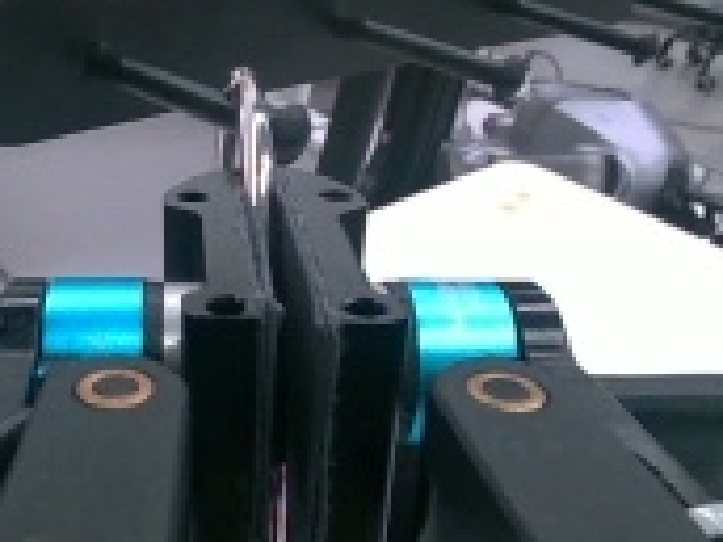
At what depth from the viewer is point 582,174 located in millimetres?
1951

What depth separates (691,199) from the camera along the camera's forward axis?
6.530 ft

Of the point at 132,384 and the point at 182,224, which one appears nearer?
the point at 132,384

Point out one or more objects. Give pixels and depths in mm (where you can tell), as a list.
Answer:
- metal key ring [245,140]
- black hook bar [296,35]: 183 mm

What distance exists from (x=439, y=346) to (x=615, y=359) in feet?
1.29

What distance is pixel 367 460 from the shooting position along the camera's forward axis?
0.284 feet

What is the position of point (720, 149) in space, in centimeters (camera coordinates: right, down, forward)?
(98.6, -34.7, 280.3)

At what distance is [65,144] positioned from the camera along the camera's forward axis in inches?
76.49

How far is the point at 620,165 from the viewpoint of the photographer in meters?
1.93

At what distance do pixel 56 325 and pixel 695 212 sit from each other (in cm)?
202.0

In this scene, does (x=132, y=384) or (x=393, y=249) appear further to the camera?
(x=393, y=249)

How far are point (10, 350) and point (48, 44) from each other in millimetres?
67

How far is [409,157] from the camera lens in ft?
4.63

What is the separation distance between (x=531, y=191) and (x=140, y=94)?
1.781ft

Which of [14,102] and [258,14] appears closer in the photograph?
[14,102]

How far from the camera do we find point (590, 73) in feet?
10.45

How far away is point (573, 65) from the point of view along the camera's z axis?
10.652ft

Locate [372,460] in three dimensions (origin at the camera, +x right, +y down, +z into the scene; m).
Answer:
(0.001, 0.017, 0.087)
